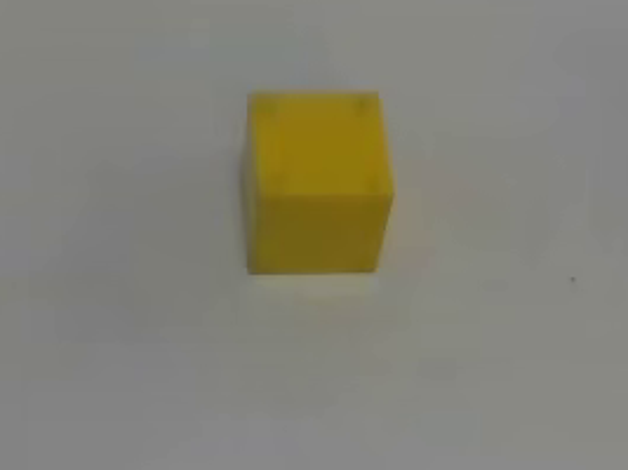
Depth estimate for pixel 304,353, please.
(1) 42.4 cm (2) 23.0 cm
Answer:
1
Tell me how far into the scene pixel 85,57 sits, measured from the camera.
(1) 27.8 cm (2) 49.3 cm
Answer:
2
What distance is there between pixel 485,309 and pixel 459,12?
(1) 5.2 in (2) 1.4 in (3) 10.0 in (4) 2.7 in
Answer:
1
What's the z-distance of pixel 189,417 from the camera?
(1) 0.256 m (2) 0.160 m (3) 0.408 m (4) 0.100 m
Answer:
3
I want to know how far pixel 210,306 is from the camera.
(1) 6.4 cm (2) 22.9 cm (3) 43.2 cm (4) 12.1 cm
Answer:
3
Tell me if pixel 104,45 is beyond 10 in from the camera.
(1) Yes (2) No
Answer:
1
